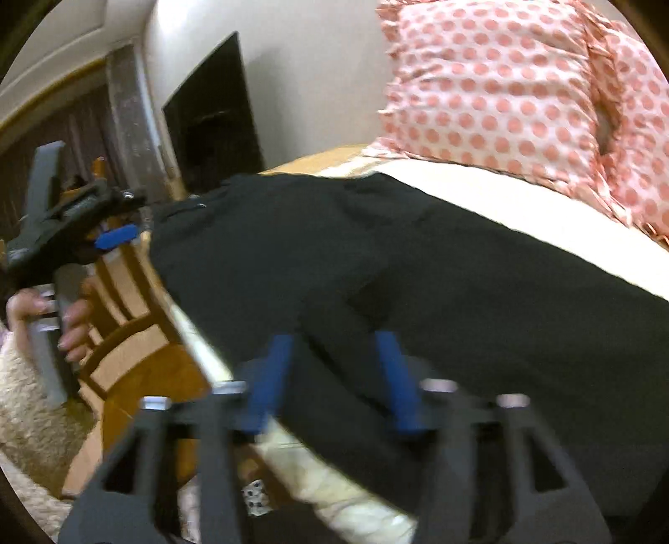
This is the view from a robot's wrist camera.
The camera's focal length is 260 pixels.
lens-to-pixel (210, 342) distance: 155 mm
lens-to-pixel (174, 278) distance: 209 mm
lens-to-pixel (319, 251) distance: 210 mm
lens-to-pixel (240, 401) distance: 69 mm
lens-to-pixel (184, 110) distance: 1004 mm
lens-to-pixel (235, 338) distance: 154 mm
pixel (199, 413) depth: 60 mm
